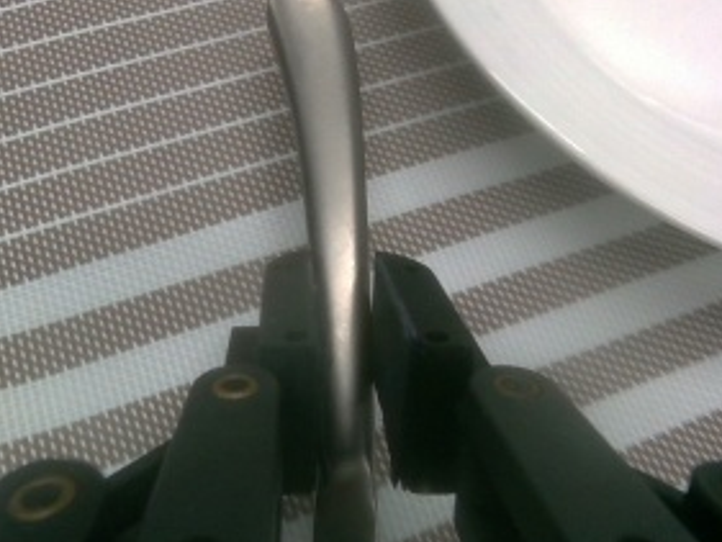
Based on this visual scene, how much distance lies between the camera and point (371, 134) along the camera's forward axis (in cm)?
14.4

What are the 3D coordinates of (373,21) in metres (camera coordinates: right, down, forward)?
(0.003, -0.068, 0.154)

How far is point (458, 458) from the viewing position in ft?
0.248

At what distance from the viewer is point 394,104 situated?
0.148 meters

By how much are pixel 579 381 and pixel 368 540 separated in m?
0.071

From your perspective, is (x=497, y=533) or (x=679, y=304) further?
(x=679, y=304)

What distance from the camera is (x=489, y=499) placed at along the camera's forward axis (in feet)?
0.221

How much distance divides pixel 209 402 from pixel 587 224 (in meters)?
0.114

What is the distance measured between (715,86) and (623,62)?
25mm

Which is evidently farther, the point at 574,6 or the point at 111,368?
the point at 574,6

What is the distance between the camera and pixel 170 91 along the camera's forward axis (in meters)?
0.138

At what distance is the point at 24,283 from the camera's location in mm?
118

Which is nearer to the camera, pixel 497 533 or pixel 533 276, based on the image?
pixel 497 533

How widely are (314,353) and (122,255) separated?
0.071 metres

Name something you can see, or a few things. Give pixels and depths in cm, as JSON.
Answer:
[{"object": "striped placemat", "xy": [104, 175], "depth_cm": 12.9}, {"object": "white plate", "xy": [671, 83], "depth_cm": 15.8}]

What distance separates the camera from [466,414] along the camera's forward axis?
0.072m

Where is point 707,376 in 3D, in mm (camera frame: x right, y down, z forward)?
(81, 25, 142)

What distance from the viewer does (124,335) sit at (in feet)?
0.390
